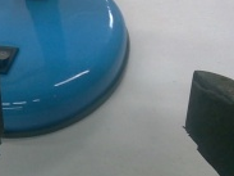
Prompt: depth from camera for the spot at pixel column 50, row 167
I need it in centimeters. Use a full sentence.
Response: The range from the camera to the spot at pixel column 50, row 167 is 14.4 cm.

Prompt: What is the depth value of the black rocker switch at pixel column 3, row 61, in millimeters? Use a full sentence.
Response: The black rocker switch at pixel column 3, row 61 appears at a camera distance of 153 mm.

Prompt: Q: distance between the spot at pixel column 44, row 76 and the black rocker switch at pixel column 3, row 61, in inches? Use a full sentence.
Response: The estimated distance from the black rocker switch at pixel column 3, row 61 to the spot at pixel column 44, row 76 is 1.0 in.

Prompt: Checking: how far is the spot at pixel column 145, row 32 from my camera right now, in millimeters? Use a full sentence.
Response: The distance between the lens and the spot at pixel column 145, row 32 is 214 mm.

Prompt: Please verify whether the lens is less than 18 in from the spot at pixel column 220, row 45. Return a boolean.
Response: True

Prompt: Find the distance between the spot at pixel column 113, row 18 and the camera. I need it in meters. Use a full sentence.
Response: From where the picture was taken, the spot at pixel column 113, row 18 is about 0.186 m away.

